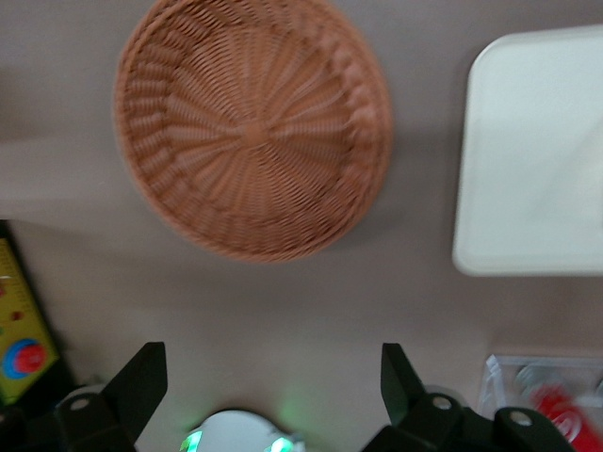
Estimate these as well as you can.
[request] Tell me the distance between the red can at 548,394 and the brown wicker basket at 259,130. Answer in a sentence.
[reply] The red can at 548,394 and the brown wicker basket at 259,130 sit about 49.2 cm from each other.
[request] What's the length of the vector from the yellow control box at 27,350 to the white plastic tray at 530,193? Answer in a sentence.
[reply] The distance separating the yellow control box at 27,350 and the white plastic tray at 530,193 is roughly 72.7 cm.
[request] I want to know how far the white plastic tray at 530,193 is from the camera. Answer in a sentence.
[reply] The photo places the white plastic tray at 530,193 at a depth of 41.4 cm.
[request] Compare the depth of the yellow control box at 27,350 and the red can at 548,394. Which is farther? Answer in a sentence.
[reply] Checking the yellow control box at 27,350 against the red can at 548,394, the farther from the camera turns out to be the yellow control box.
